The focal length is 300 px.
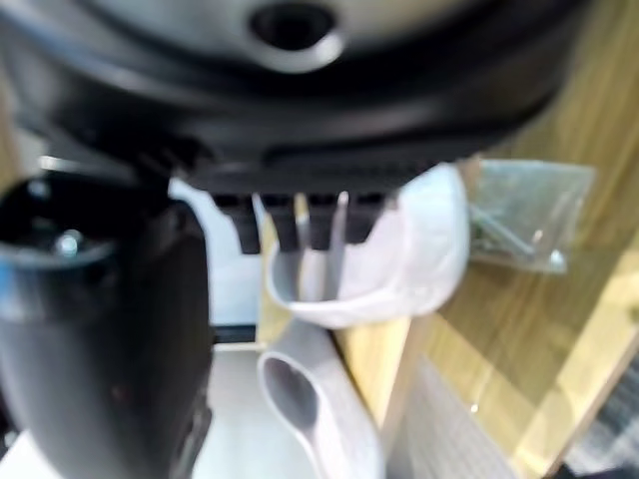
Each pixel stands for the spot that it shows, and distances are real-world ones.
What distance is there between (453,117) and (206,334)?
8.4 cm

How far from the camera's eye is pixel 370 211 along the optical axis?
0.11m

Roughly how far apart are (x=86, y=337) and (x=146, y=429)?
0.107ft

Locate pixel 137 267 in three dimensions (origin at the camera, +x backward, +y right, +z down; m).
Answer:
(-0.061, -0.037, 0.004)

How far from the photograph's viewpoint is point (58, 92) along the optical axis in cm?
4.7

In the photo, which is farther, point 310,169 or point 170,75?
point 310,169

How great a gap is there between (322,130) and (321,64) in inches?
0.42

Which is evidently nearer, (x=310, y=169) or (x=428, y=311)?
(x=310, y=169)

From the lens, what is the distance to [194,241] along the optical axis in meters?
0.08

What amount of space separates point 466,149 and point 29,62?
0.07m

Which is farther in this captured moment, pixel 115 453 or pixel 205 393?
pixel 205 393

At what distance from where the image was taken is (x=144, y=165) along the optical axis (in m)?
0.06

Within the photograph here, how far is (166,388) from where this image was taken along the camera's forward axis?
77mm

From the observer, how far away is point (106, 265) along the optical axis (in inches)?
2.18

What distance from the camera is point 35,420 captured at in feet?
0.21

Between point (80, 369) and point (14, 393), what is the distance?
0.058 ft

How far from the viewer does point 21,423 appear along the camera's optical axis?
2.67 inches

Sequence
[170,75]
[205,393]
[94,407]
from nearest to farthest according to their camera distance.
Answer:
[170,75], [94,407], [205,393]

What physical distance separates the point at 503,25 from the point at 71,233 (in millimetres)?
82

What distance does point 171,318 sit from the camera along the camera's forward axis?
7.3 centimetres

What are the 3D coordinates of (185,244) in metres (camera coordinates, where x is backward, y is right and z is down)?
(-0.075, -0.034, -0.001)

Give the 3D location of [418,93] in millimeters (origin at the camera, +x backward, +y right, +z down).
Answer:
(-49, 16, -25)

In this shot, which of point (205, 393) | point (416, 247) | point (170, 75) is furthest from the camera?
point (416, 247)
